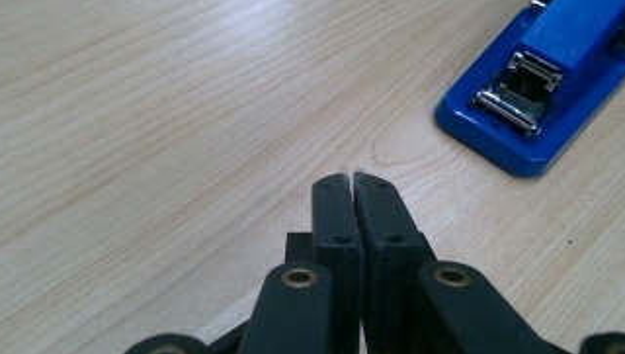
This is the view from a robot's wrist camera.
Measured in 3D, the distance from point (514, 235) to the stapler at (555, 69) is 6.1 centimeters.
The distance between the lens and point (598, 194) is 16.5 centimeters.
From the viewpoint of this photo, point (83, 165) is 15.9 centimeters away.
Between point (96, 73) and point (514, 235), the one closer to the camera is point (514, 235).
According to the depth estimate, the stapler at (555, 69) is 15.3 centimeters from the camera.
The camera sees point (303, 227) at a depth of 15.0 centimeters.
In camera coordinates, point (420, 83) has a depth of 19.4 centimeters.
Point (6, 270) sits 13.5 centimeters from the camera.
